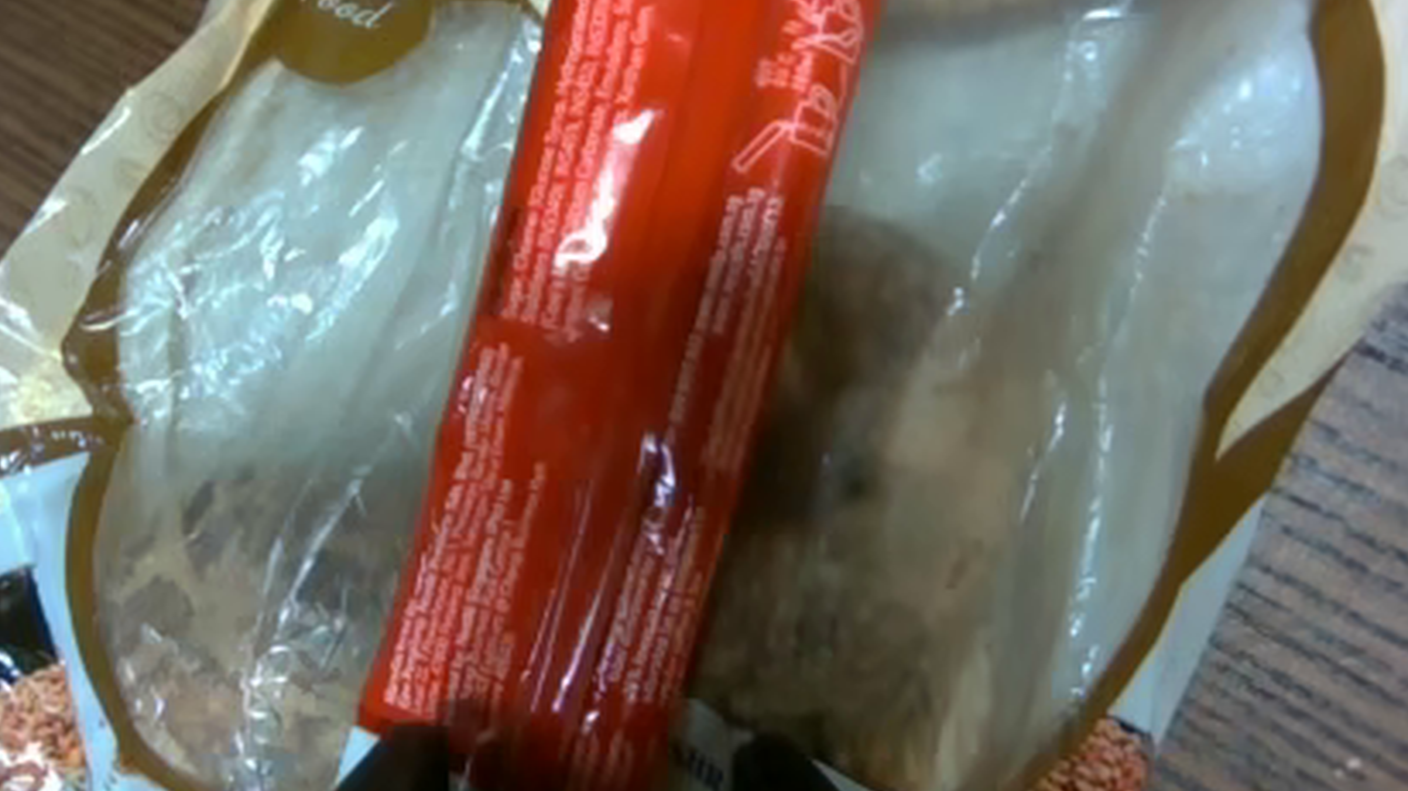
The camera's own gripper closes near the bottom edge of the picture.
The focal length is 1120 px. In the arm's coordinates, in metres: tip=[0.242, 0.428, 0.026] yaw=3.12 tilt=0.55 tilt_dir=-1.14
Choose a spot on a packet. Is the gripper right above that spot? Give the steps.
Packet: pixel (152, 587)
Where the gripper would land: (601, 786)
Offset right in the image ~ -0.049 m
Offset up in the image ~ 0.014 m
Image right, in the arm's axes = (cos(yaw), sin(yaw)) = (cos(3.12), sin(3.12)) = (-1.000, 0.022)
Image up, in the arm's axes = (-sin(yaw), cos(yaw)) = (-0.022, -1.000)
Move = offset right * image right + offset up * image up = -0.049 * (-1.000, 0.022) + 0.014 * (-0.022, -1.000) = (0.049, -0.015) m
New position = tip + move = (0.242, 0.428) + (0.049, -0.015) = (0.291, 0.413) m
Distance to move = sqrt(0.049**2 + (-0.015)**2) = 0.051 m
Lined up (within 0.02 m)? 0.051 >= 0.02, so no
